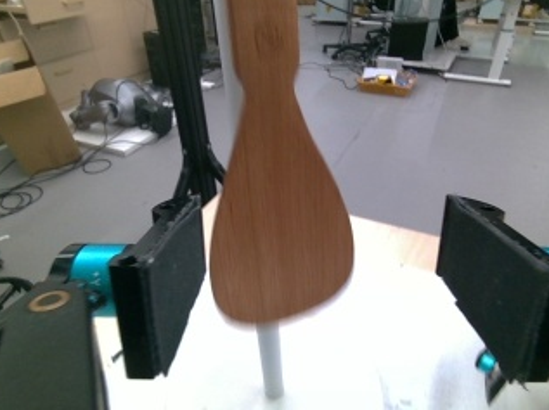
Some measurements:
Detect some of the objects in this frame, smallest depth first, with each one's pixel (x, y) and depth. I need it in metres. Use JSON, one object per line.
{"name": "white metal pole", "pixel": [269, 338], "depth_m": 0.304}
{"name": "wooden drawer cabinet", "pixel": [66, 78], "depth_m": 2.480}
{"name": "cardboard box", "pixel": [368, 82], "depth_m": 2.756}

